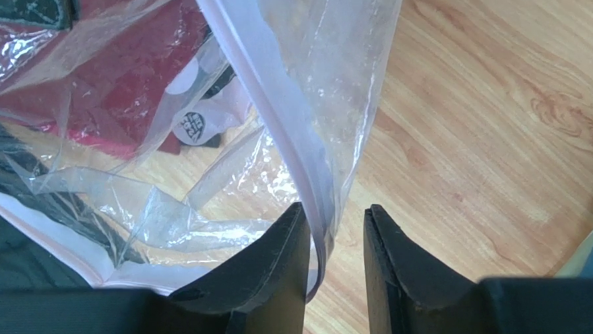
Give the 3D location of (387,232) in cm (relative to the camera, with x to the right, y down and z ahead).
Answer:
(2.4, 1.7, 11.0)

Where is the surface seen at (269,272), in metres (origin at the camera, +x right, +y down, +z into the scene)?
(-0.005, 0.022, 0.088)

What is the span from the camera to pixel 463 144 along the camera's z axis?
13.54 inches

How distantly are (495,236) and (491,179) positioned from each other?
1.96 inches

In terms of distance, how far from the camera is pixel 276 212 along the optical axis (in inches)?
15.84

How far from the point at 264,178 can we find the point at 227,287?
1.059ft

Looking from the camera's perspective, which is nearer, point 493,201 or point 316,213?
point 316,213

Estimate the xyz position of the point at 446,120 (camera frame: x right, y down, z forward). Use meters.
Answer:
(0.125, -0.039, 0.345)

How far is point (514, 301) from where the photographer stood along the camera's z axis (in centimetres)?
3.2

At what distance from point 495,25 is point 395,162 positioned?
136mm

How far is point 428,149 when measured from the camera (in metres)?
0.353

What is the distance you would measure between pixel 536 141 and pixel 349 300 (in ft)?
0.712

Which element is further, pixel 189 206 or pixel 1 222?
pixel 1 222

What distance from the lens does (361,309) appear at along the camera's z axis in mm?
395

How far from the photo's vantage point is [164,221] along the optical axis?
1.378ft

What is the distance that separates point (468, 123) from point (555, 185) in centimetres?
8.7

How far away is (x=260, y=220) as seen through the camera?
0.408 metres

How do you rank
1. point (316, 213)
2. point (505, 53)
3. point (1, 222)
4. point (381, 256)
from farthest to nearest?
point (1, 222) > point (505, 53) > point (316, 213) > point (381, 256)

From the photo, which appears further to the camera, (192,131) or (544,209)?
(192,131)

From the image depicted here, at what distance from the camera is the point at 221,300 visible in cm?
7.1

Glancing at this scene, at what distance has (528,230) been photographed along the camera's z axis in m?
0.341

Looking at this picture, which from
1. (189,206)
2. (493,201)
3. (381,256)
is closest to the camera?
(381,256)

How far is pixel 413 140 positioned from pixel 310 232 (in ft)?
0.801
